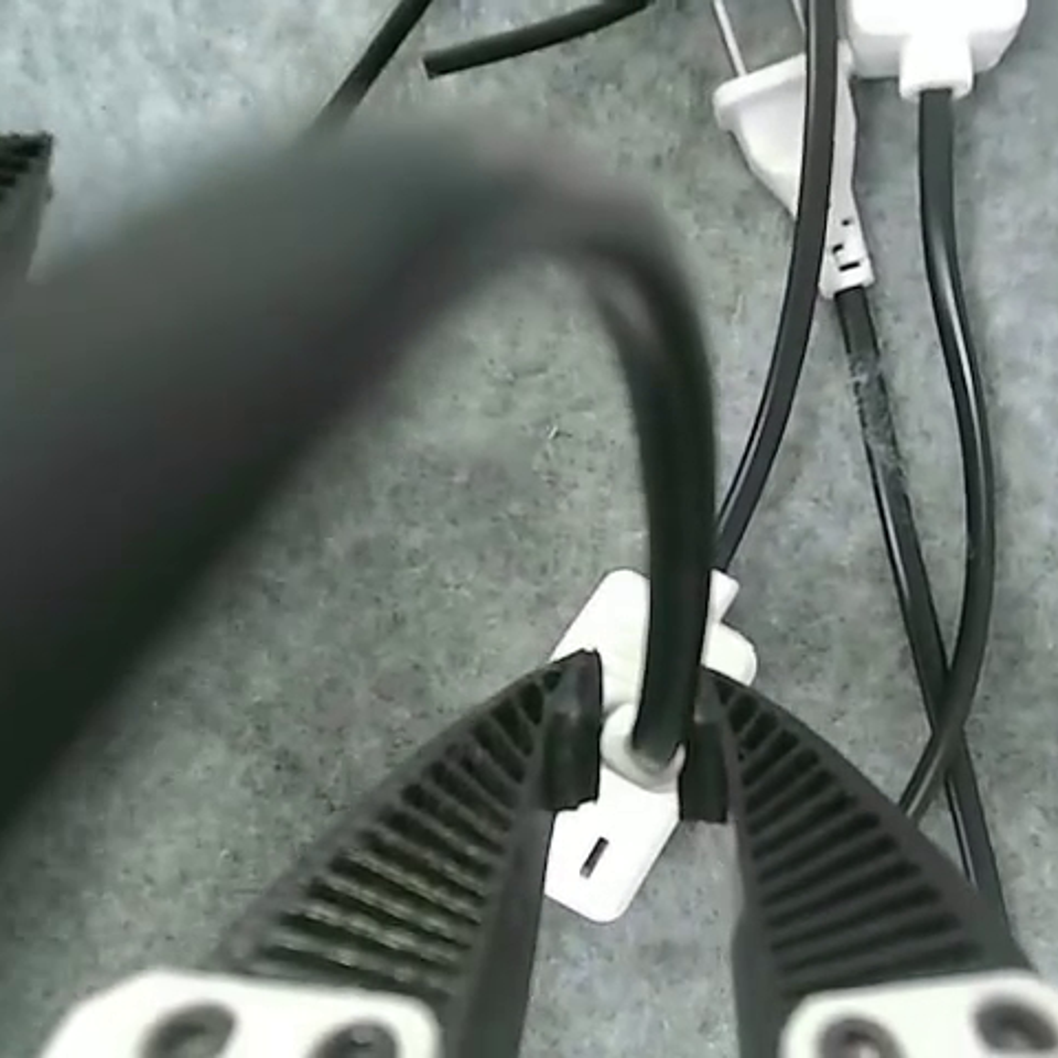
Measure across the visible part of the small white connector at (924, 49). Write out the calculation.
Real size ≈ 2.7 cm
Edge pixels: (851, 49), (1006, 49)
Size in the image = 1006 - 851 = 155 px
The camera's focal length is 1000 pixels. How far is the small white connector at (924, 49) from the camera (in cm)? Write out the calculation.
Distance from the camera = focal length × real size / size in the image = 1000 × 2.7 / 155 = 17.4 cm
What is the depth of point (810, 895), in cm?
9.1
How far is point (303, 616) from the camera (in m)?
0.19
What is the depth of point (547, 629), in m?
0.19
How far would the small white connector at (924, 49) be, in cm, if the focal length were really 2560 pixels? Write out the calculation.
Distance from the camera = focal length × real size / size in the image = 2560 × 2.7 / 155 = 44.6 cm
